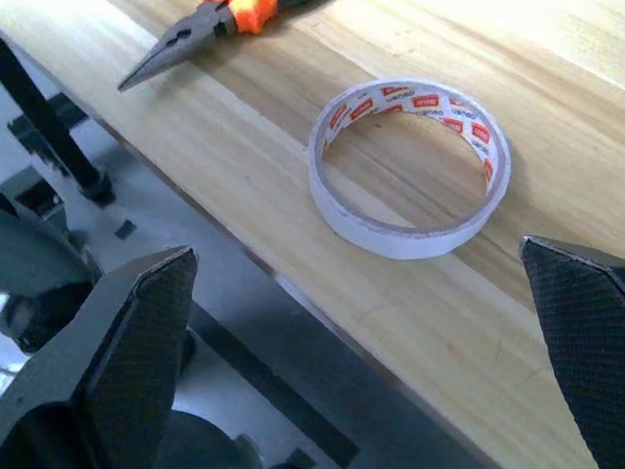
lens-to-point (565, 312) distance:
9 centimetres
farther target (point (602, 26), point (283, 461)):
point (283, 461)
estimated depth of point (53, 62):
26 centimetres
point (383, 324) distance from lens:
19 centimetres
